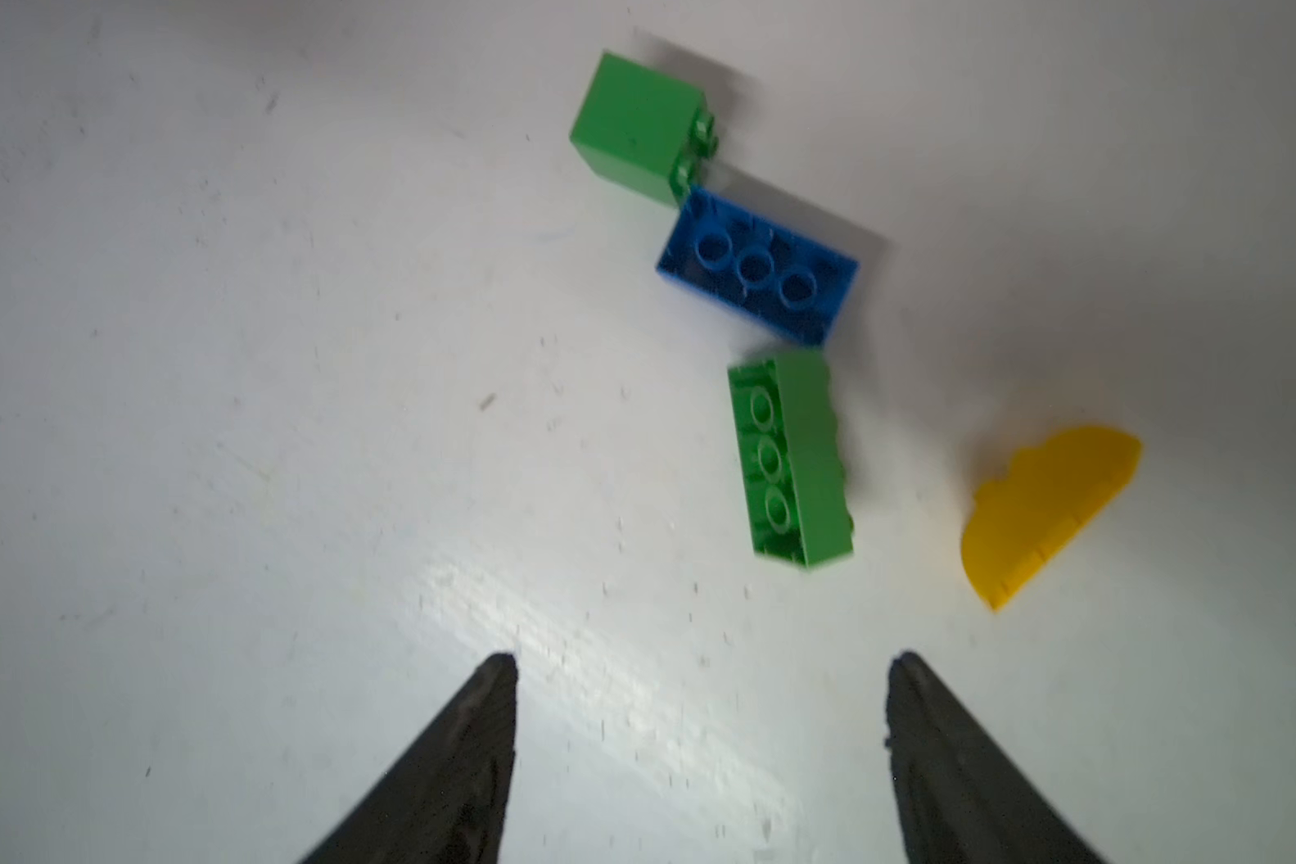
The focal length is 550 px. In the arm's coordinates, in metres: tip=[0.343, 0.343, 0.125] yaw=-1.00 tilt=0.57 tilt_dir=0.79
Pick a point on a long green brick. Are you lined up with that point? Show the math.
Long green brick: pixel (792, 460)
Going straight down, the gripper lands at: (746, 542)
Error right in the picture ≈ 0.017 m
Error up in the picture ≈ 0.031 m
Picture right, in the arm's axes = (cos(yaw), sin(yaw)) = (cos(-1.00), sin(-1.00)) = (0.540, -0.841)
Picture up, in the arm's axes = (-sin(yaw), cos(yaw)) = (0.841, 0.540)
Move = error right * picture right + error up * picture up = 0.017 * (0.540, -0.841) + 0.031 * (0.841, 0.540) = (0.035, 0.002) m
Target = tip + move = (0.343, 0.343) + (0.035, 0.002) = (0.378, 0.345) m
Distance to move = sqrt(0.035^2 + 0.002^2) = 0.035 m
Lined up (within 0.02 m)? 0.035 >= 0.02, so no
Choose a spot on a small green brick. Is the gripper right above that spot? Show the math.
Small green brick: pixel (642, 123)
Going straight down, the gripper lands at: (746, 542)
Error right in the picture ≈ -0.032 m
Error up in the picture ≈ 0.135 m
Picture right, in the arm's axes = (cos(yaw), sin(yaw)) = (cos(-1.00), sin(-1.00)) = (0.540, -0.841)
Picture up, in the arm's axes = (-sin(yaw), cos(yaw)) = (0.841, 0.540)
Move = error right * picture right + error up * picture up = -0.032 * (0.540, -0.841) + 0.135 * (0.841, 0.540) = (0.096, 0.100) m
Target = tip + move = (0.343, 0.343) + (0.096, 0.100) = (0.439, 0.443) m
Distance to move = sqrt(0.096^2 + 0.100^2) = 0.139 m
Lined up (within 0.02 m)? 0.139 >= 0.02, so no
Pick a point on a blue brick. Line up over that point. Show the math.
Blue brick: pixel (757, 268)
Going straight down, the gripper lands at: (746, 542)
Error right in the picture ≈ 0.006 m
Error up in the picture ≈ 0.091 m
Picture right, in the arm's axes = (cos(yaw), sin(yaw)) = (cos(-1.00), sin(-1.00)) = (0.540, -0.841)
Picture up, in the arm's axes = (-sin(yaw), cos(yaw)) = (0.841, 0.540)
Move = error right * picture right + error up * picture up = 0.006 * (0.540, -0.841) + 0.091 * (0.841, 0.540) = (0.080, 0.044) m
Target = tip + move = (0.343, 0.343) + (0.080, 0.044) = (0.423, 0.387) m
Distance to move = sqrt(0.080^2 + 0.044^2) = 0.091 m
Lined up before the move (within 0.02 m)? 0.091 >= 0.02, so no
